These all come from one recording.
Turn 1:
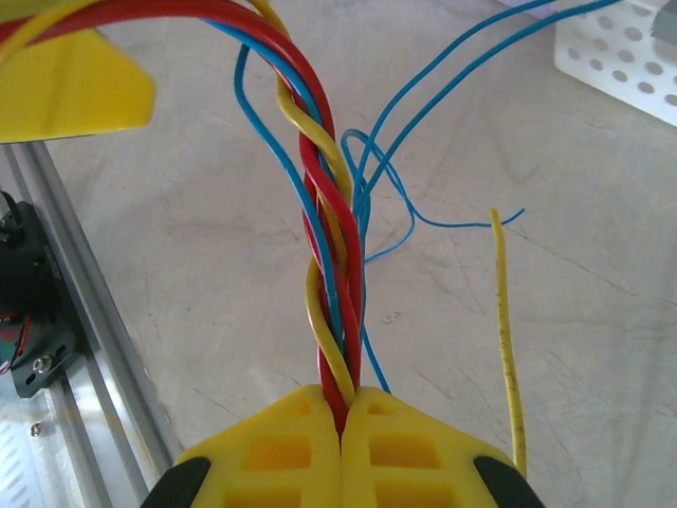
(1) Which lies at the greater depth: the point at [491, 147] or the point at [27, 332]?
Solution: The point at [27, 332].
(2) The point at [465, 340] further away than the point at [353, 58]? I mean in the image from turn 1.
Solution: No.
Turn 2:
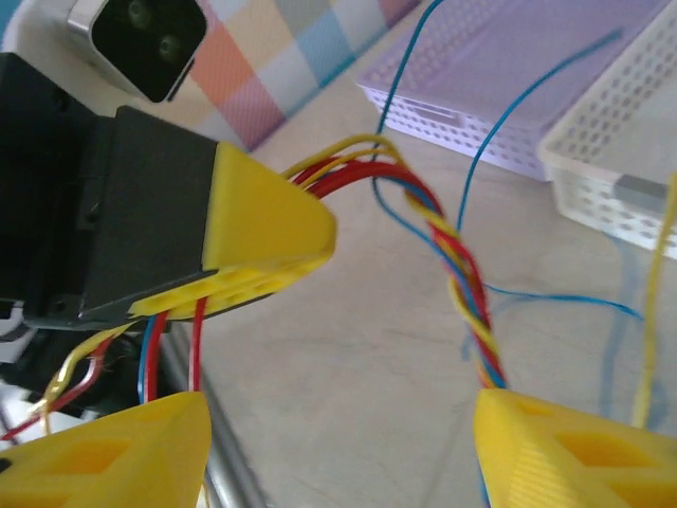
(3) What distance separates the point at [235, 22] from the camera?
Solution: 62.7cm.
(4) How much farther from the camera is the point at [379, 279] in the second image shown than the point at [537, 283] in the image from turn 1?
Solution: 18.9cm.
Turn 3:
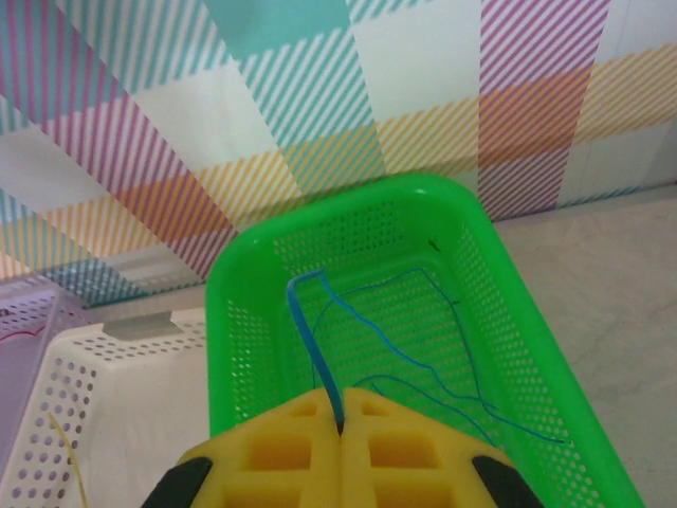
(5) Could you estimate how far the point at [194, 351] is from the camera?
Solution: 46.3cm.
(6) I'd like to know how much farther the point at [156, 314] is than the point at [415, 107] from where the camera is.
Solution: 7.0cm.
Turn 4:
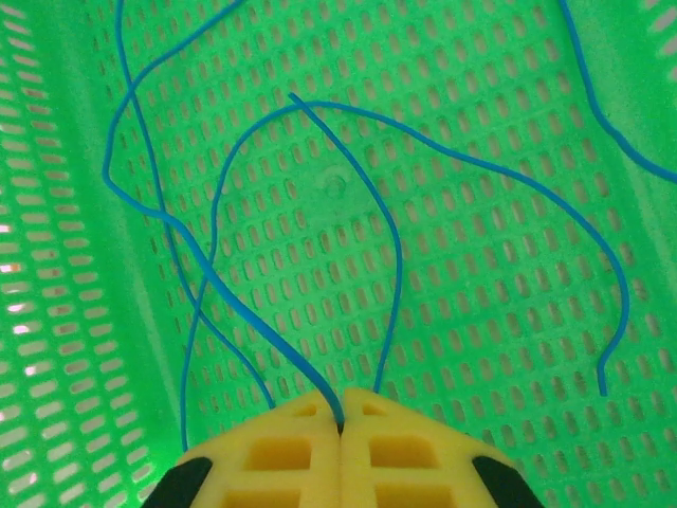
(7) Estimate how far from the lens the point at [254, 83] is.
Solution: 16.0cm.
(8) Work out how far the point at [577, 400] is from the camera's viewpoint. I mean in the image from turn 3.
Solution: 26.8cm.
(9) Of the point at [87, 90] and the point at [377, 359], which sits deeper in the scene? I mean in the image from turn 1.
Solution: The point at [377, 359].
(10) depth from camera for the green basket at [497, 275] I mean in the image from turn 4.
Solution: 13.9cm.
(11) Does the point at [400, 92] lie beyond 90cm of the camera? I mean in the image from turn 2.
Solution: No.
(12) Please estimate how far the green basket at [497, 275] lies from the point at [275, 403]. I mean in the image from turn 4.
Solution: 9.5cm.
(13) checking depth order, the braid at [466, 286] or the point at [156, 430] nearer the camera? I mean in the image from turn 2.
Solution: The point at [156, 430].
